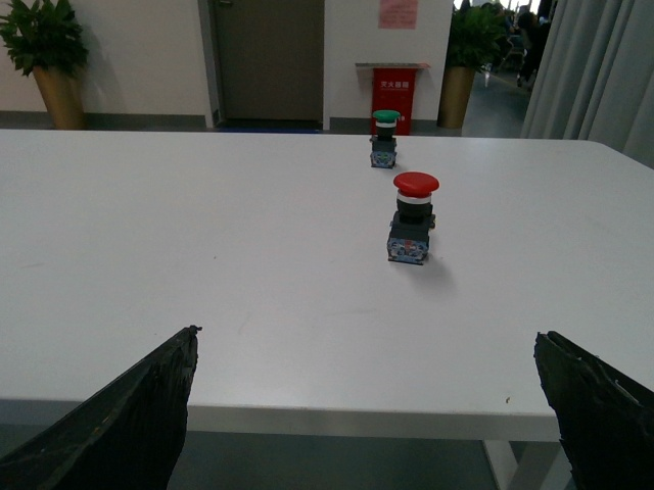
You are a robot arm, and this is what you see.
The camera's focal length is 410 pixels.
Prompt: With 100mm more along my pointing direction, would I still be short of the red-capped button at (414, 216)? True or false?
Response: true

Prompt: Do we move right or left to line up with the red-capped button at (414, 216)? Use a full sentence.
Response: To bring the tool in line with the red-capped button at (414, 216), nudge it right.

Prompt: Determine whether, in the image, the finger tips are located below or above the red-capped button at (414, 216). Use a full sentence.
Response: In the image, the finger tips are below the red-capped button at (414, 216).

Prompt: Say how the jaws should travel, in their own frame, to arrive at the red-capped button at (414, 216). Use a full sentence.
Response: The hand-frame displacement from the fingertips to the red-capped button at (414, 216) is 65mm right, 78mm down and 235mm forward.

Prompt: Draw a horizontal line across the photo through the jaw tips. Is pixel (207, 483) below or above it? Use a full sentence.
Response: In the photo, pixel (207, 483) is below the jaw tips.

